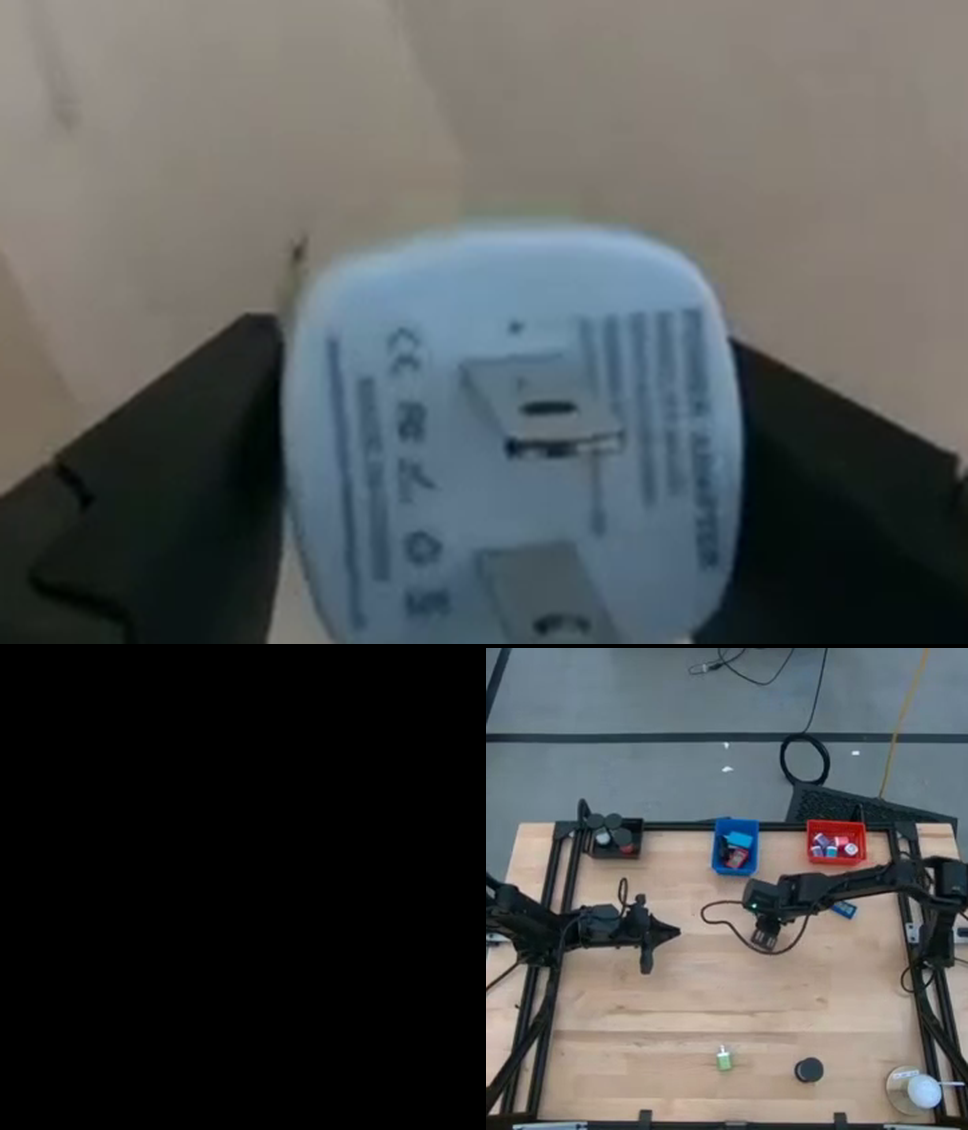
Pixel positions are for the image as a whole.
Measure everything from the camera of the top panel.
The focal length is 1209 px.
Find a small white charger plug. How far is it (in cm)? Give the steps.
Location: (497, 456)
Edges: (288, 456), (742, 456)
Size in pixels = 742 - 288 = 454 px
Physical size ~ 3.0 cm
Distance from the camera = focal length * physical size / size in pixels = 1209 * 3.0 / 454 = 8.0 cm
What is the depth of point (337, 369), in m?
0.079
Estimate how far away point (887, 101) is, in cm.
12.8
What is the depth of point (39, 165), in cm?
12.2
